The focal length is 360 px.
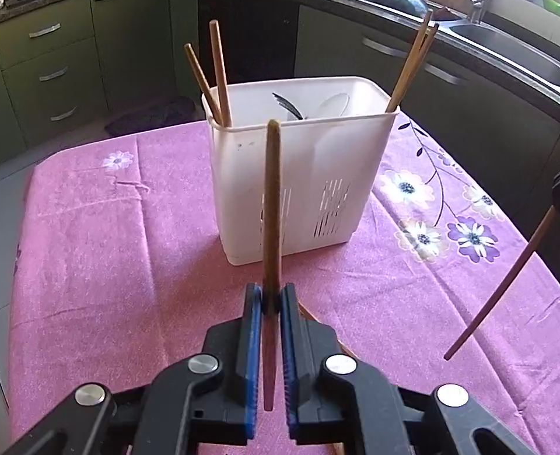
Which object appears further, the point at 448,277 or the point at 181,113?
the point at 181,113

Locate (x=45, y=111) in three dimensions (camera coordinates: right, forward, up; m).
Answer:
(-1.111, 1.375, 0.539)

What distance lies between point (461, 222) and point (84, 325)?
0.427 m

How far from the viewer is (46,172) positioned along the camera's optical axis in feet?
1.354

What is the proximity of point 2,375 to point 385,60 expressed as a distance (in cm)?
147.8

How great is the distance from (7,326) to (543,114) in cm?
163.7

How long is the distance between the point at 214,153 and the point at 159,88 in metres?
1.779

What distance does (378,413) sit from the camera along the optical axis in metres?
0.065

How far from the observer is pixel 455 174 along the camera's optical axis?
46.9cm

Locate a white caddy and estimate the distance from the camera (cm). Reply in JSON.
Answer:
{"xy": [300, 175], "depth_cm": 27.2}

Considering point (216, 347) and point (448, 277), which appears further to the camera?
point (448, 277)

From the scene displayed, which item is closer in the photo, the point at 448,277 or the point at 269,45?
the point at 448,277

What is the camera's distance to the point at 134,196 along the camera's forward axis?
1.293 feet

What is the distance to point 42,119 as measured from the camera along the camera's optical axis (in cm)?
139.1

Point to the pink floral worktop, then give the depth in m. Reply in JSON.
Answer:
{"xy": [108, 233], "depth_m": 0.354}

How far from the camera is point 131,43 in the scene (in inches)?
57.95

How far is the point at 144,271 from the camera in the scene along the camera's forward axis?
0.327 m

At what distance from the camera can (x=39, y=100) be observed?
131.7 centimetres

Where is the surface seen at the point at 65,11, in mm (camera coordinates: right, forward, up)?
(-923, 1134, 921)
